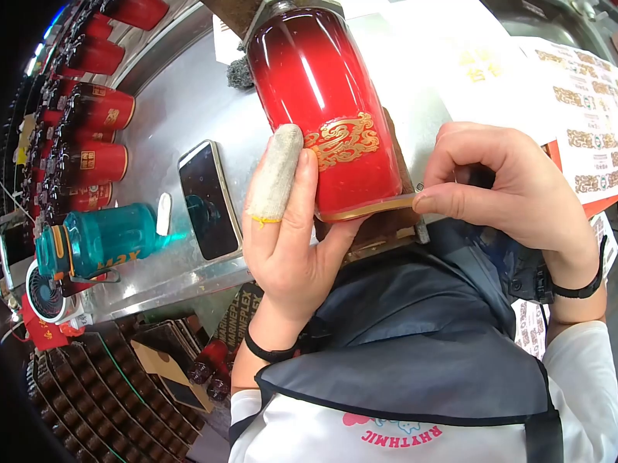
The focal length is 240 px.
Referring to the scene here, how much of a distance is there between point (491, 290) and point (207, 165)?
43.1cm

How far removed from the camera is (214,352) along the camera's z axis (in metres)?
0.753

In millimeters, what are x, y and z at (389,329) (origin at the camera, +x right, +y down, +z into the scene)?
(97, 124, 268)

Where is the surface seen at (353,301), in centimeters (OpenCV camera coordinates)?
(6.1, 10.0, 32.2)

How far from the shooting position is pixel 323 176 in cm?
15.3

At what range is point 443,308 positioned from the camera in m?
0.250

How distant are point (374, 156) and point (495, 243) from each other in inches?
3.96

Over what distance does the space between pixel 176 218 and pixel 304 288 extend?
27.2 cm

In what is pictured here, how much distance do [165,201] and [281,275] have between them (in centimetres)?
28.5

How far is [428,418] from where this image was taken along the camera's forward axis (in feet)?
0.385

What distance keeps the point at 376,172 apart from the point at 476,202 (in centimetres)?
6.7

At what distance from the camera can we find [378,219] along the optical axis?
0.698 feet

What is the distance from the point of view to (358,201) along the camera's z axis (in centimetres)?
15.6

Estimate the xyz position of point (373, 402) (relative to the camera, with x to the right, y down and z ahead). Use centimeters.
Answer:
(4.7, 14.1, 15.3)

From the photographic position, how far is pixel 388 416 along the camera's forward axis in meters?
0.137

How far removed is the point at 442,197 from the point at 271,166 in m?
0.103

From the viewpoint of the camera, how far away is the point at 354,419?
0.513 ft

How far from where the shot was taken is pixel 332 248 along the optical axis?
0.603ft
